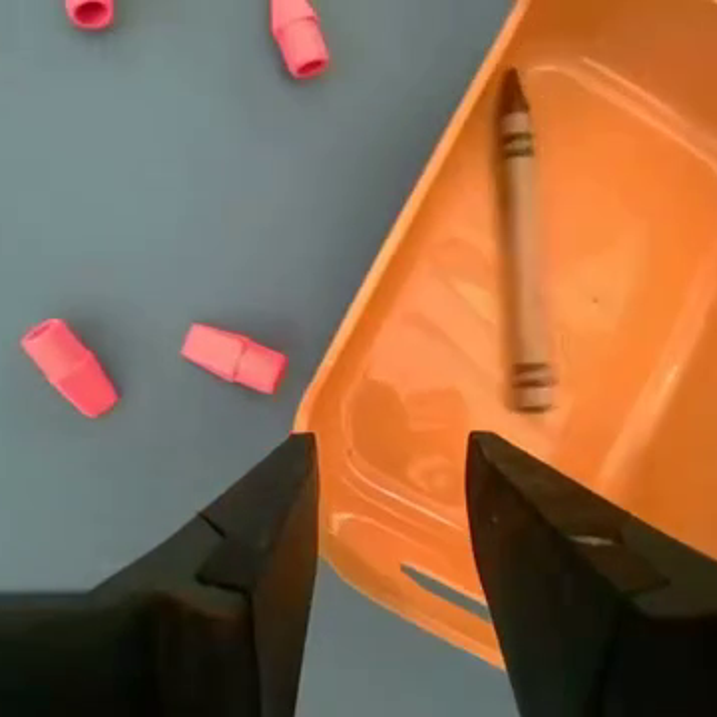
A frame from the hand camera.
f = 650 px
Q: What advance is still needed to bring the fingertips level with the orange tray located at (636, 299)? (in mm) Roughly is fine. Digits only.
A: 77
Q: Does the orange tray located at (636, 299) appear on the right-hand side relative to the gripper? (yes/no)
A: yes
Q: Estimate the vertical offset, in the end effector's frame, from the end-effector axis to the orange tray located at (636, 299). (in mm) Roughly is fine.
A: up: 7
